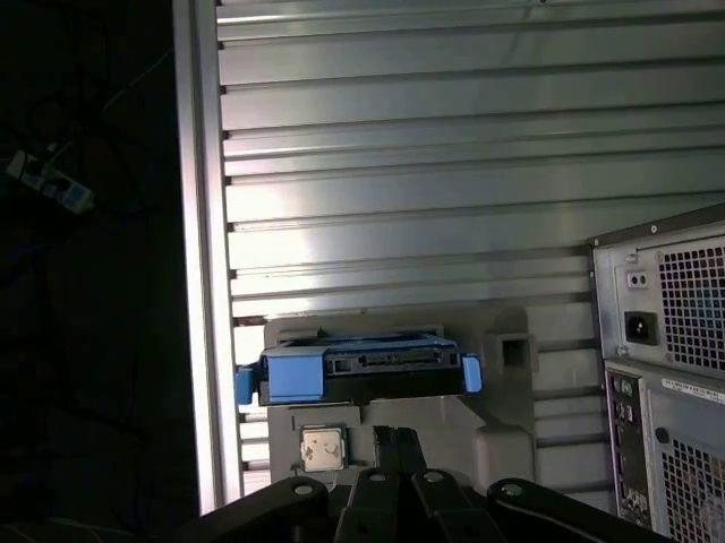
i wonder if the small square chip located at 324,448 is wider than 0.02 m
yes

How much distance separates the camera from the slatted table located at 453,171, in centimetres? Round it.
around 38 cm

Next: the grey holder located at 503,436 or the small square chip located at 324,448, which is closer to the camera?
the grey holder

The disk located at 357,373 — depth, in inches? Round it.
around 9 in

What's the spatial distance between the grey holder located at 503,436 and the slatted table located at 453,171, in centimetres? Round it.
around 23 cm

